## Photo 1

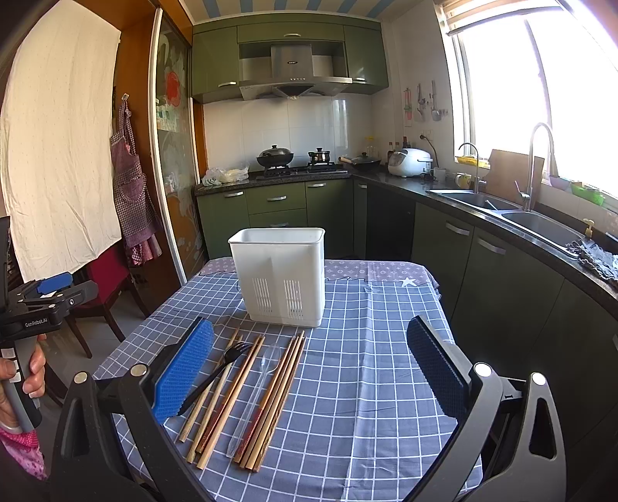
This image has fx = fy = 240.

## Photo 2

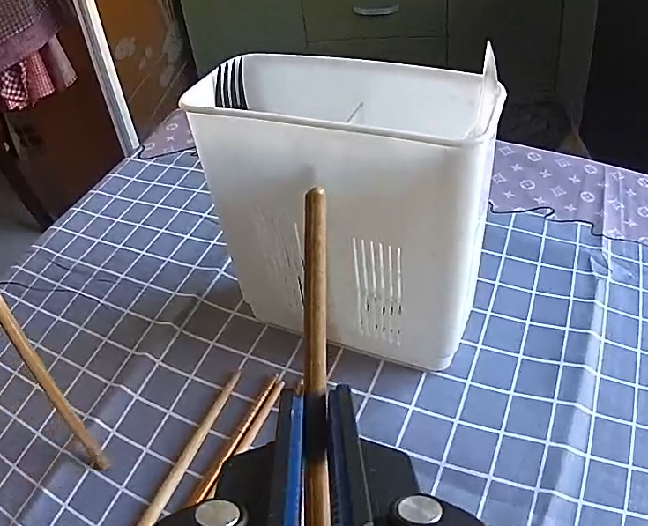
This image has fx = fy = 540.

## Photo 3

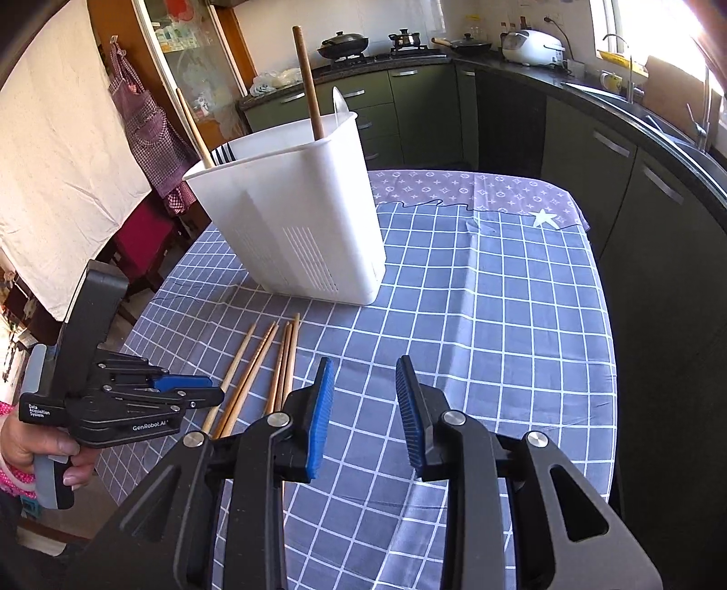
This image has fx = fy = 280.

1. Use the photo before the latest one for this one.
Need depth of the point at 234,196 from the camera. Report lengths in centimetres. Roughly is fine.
27cm.
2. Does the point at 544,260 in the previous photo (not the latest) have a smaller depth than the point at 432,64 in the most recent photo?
Yep.
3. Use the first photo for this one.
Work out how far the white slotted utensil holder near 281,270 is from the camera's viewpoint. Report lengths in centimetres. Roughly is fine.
35cm.
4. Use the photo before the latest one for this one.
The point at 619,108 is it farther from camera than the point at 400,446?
Yep.
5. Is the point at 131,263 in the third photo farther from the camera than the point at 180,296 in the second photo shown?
Yep.
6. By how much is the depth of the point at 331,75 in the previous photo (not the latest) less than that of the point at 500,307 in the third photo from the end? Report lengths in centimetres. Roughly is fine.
32cm.
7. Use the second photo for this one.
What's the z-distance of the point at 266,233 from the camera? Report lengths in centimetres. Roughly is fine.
28cm.
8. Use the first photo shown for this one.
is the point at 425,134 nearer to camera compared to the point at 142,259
Nope.
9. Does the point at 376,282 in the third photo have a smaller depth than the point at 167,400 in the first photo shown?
Nope.
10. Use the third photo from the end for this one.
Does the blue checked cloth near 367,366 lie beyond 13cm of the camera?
Yep.
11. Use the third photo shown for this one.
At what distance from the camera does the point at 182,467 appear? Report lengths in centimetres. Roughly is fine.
5cm.
